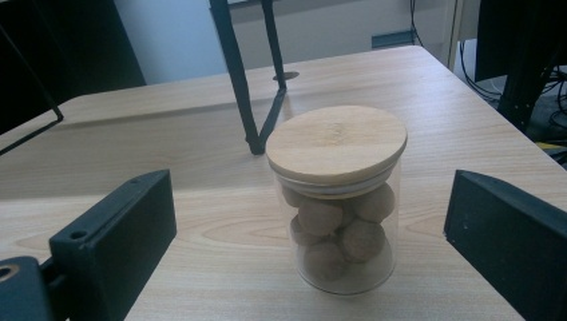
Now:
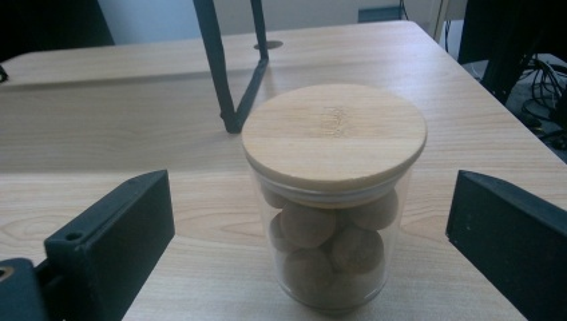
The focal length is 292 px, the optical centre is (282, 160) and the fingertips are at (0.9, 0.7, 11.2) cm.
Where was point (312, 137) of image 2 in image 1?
[318, 146]
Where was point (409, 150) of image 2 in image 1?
[392, 150]
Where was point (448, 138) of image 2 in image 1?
[451, 149]
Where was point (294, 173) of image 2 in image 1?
[305, 171]
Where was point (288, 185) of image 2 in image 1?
[300, 180]
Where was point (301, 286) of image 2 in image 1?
[318, 274]
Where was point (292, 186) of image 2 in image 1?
[303, 181]
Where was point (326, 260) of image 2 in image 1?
[339, 250]
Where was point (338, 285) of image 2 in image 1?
[350, 272]
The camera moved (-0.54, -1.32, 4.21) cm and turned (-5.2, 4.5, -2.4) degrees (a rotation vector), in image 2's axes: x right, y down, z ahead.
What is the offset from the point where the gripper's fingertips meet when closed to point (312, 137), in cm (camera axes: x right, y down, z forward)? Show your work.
Same point in image 1: (318, 146)
Lens distortion: small
With the camera's turn undone = (318, 146) rotated by (5.2, -4.5, 2.4) degrees = (296, 120)
Parallax in y = 120 − 137 = -17 px
Pixels from centre = 120 − 160 = -40 px
Depth = (focal length × move down − pixels from centre × move ahead) / parallax = (292 × (-1.32) − (-40) × 4.21) / (-17) = (-385.44 − (-168.4)) / (-17) = -217.04 / (-17) = 12.8 cm
Right of the camera = (x − centre x) × depth / focal length = (312 − 282) × 12.8 / 292 = 1.3 cm
Down from the camera = (y − centre y) × depth / focal length = (137 − 160) × 12.8 / 292 = -1.0 cm
Offset = (right, down, depth) − fingertips = (1.3, -1.0, 12.8) − (0.9, 0.7, 11.2) = (0.4, -1.7, 1.6) cm
Between the fingers? no
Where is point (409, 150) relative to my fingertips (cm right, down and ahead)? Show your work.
Same point in image 1: (392, 150)
Lens distortion: small
With the camera's turn undone = (392, 150) rotated by (5.2, -4.5, 2.4) degrees = (368, 128)
Parallax in x = 368 − 409 = -41 px
Pixels from centre = 368 − 282 = 86 px
Depth = (focal length × move right − pixels from centre × move ahead) / parallax = (292 × (-0.54) − 86 × 4.21) / (-41) = (-157.68 − 362.06) / (-41) = -519.74 / (-41) = 12.7 cm
Right of the camera = (x − centre x) × depth / focal length = (409 − 282) × 12.7 / 292 = 5.5 cm
Down from the camera = (y − centre y) × depth / focal length = (150 − 160) × 12.7 / 292 = -0.4 cm
Offset = (right, down, depth) − fingertips = (5.5, -0.4, 12.7) − (0.9, 0.7, 11.2) = (4.6, -1.1, 1.5) cm
Between the fingers? no
